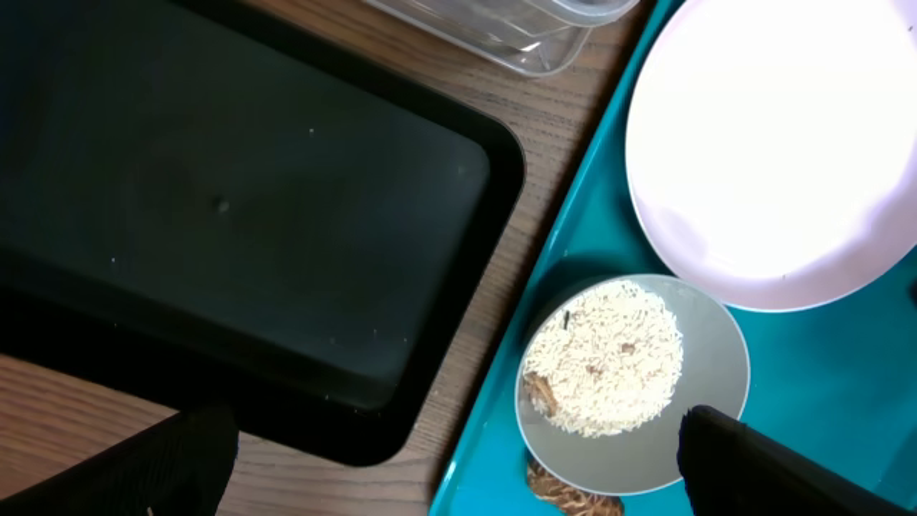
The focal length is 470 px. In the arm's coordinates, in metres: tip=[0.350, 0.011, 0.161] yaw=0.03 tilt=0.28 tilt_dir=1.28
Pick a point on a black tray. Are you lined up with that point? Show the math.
Black tray: pixel (93, 328)
Going straight down, the gripper lands at: (430, 265)
Gap right in the image ≈ -0.181 m
Gap up in the image ≈ -0.034 m
Image right, in the arm's axes = (cos(yaw), sin(yaw)) = (cos(0.03), sin(0.03)) = (1.000, 0.030)
Image up, in the arm's axes = (-sin(yaw), cos(yaw)) = (-0.030, 1.000)
Move = gap right × image right + gap up × image up = -0.181 × (1.000, 0.030) + (-0.034) × (-0.030, 1.000) = (-0.180, -0.039) m
Goal = tip + move = (0.350, 0.011) + (-0.180, -0.039) = (0.170, -0.028) m
Distance to move = √((-0.180)² + (-0.039)²) = 0.184 m
Lined up (within 0.02 m)? 0.184 ≥ 0.02, so no
